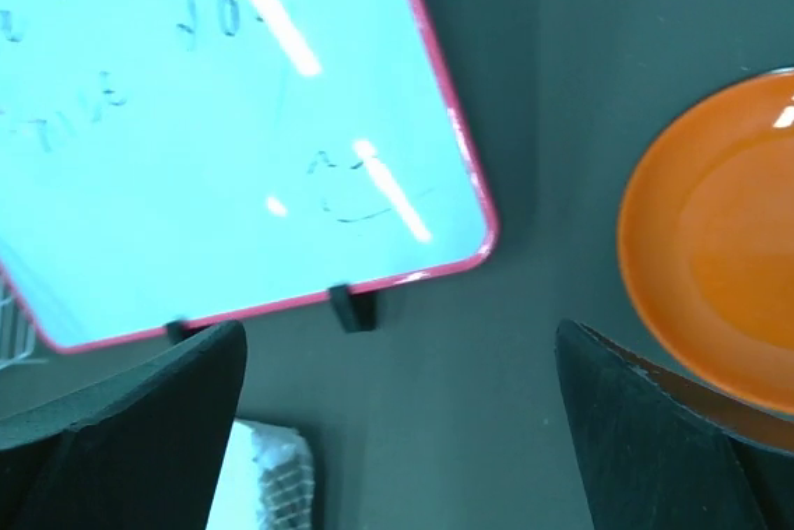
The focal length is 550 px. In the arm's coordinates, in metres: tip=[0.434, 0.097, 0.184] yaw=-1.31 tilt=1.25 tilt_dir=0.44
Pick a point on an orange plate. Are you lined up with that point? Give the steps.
Orange plate: pixel (741, 214)
Spot straight below the gripper: (551, 387)
Gap right in the image ~ 0.099 m
Gap up in the image ~ 0.073 m
Image right, in the arm's axes = (cos(yaw), sin(yaw)) = (cos(-1.31), sin(-1.31)) = (0.258, -0.966)
Image up, in the arm's axes = (-sin(yaw), cos(yaw)) = (0.966, 0.258)
Move = gap right * image right + gap up * image up = 0.099 * (0.258, -0.966) + 0.073 * (0.966, 0.258) = (0.096, -0.077) m
Target = tip + move = (0.434, 0.097) + (0.096, -0.077) = (0.530, 0.020) m
Length of the move = sqrt(0.096**2 + (-0.077)**2) = 0.123 m
Lined up (within 0.02 m)? 0.123 >= 0.02, so no
